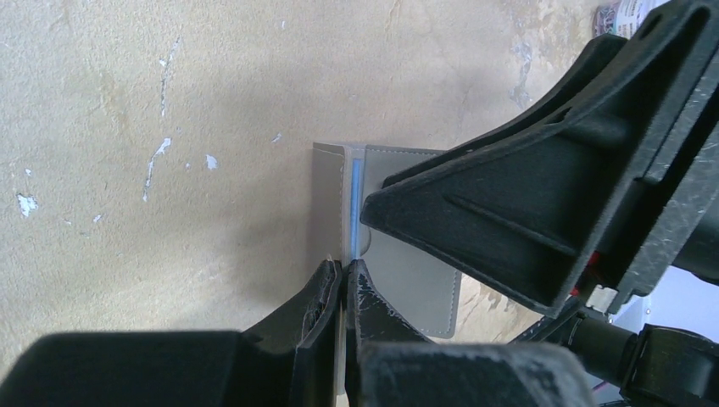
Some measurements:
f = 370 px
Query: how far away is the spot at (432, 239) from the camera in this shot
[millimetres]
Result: About 144 millimetres.
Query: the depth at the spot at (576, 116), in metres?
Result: I'd say 0.111 metres.
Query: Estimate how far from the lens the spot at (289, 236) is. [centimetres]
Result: 21.0 centimetres.
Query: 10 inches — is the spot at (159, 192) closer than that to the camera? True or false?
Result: True
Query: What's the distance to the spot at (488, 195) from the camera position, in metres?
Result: That's 0.133 metres.
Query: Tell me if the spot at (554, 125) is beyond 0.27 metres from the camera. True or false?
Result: False
